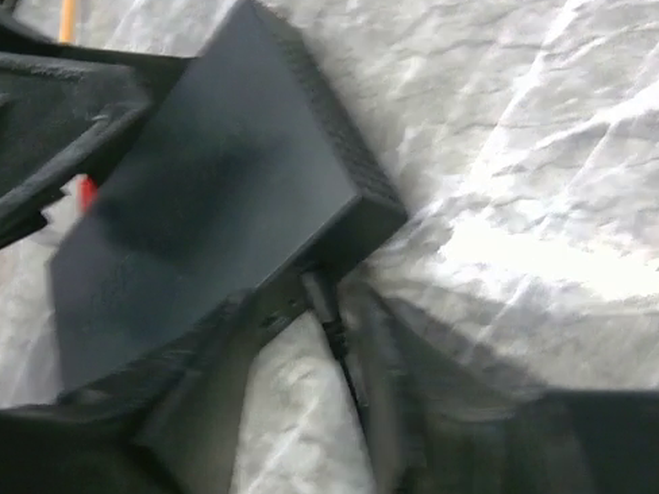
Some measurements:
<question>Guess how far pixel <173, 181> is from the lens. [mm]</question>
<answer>185 mm</answer>
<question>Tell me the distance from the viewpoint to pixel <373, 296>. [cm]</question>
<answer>13.6 cm</answer>
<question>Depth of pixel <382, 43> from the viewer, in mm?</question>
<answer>169 mm</answer>
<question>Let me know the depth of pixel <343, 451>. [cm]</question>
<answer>15.0 cm</answer>
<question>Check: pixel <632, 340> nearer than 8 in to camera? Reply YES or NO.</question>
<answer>YES</answer>
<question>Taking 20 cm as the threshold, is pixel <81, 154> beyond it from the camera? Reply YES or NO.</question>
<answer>NO</answer>
